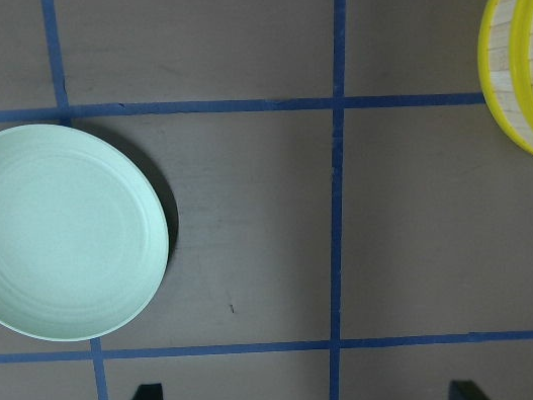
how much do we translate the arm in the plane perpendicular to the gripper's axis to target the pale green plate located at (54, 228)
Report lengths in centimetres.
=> left 20.8 centimetres, up 2.6 centimetres
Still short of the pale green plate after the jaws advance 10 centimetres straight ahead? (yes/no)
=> yes
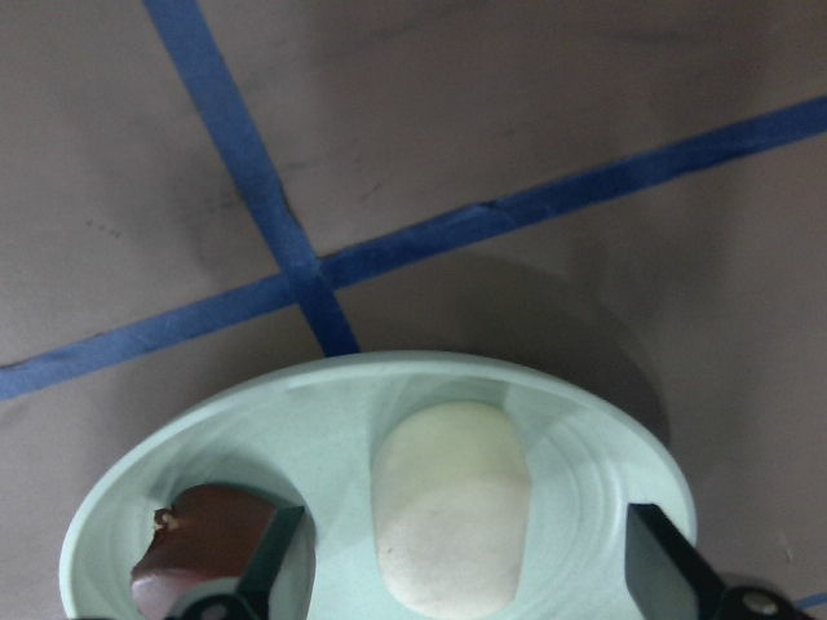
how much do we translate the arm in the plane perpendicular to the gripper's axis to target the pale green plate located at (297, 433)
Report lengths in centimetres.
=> left 4.8 centimetres, up 2.0 centimetres
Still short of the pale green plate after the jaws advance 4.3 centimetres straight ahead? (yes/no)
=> no
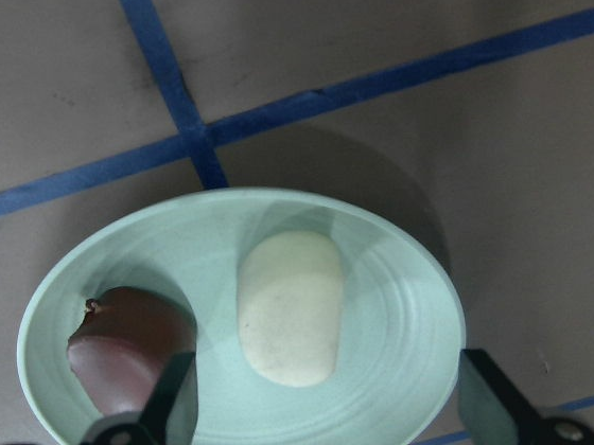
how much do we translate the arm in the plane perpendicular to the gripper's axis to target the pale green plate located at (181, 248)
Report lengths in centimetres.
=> left 5.7 centimetres, up 2.8 centimetres
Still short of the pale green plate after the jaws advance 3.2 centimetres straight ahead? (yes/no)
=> yes
